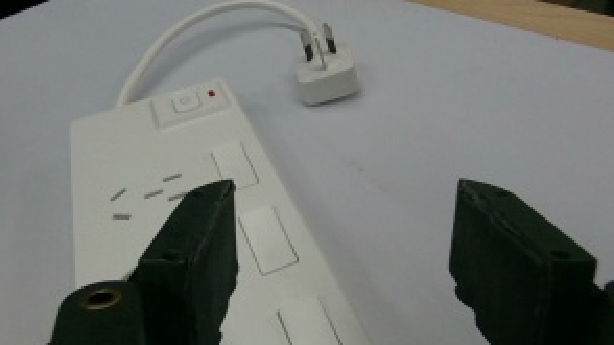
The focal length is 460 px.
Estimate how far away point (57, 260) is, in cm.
20.0
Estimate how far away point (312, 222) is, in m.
0.20
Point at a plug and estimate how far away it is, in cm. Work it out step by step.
Pixel: (326, 65)
Edge pixels: (316, 37), (333, 99)
Span in pixels = √((333 - 316)² + (99 - 37)²) = 64 px
Physical span ≈ 3.5 cm
Distance from the camera = focal length × physical span / span in pixels = 460 × 3.5 / 64 = 25.2 cm
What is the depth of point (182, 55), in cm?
32.4
